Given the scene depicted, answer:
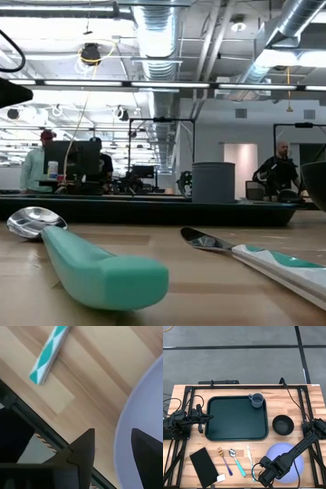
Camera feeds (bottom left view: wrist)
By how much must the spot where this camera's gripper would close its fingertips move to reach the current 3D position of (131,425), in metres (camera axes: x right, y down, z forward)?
(0.026, -0.001, 0.035)

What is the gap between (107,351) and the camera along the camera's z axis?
0.138 m

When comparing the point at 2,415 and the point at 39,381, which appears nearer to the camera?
the point at 39,381

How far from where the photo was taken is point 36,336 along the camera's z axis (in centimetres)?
15.5

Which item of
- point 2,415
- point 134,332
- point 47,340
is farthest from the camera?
point 2,415

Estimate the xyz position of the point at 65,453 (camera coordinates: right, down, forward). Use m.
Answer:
(-0.007, 0.021, 0.068)

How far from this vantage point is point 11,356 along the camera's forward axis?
17.1cm

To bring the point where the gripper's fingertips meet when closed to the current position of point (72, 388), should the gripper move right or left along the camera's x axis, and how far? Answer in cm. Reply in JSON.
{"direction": "left", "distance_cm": 3.3}

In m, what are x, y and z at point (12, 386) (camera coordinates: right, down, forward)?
(-0.082, -0.025, 0.185)

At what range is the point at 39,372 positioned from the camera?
0.155 metres

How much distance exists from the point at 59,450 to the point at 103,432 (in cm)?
6.8

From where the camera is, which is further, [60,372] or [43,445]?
[43,445]

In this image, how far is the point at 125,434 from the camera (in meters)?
0.141

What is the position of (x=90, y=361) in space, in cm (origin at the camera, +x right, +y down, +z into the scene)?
(1.0, -4.6, 14.6)

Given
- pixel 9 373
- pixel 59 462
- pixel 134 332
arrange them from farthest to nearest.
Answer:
pixel 9 373 → pixel 134 332 → pixel 59 462

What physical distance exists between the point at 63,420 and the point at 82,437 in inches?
3.74

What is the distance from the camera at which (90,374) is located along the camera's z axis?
0.151 m

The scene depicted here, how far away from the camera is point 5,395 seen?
0.624ft

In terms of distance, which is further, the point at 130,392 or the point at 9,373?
the point at 9,373

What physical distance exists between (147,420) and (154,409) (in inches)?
0.56

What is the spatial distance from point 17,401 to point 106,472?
0.477 ft

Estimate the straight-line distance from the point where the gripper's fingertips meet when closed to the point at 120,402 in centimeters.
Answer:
5.4

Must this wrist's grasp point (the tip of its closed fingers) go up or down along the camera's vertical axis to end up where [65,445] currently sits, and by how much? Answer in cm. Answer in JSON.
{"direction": "down", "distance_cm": 3.0}

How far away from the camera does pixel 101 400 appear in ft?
0.516

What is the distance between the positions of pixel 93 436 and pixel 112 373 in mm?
78

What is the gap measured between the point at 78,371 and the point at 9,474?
0.129 meters

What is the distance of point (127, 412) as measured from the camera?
13.4 centimetres
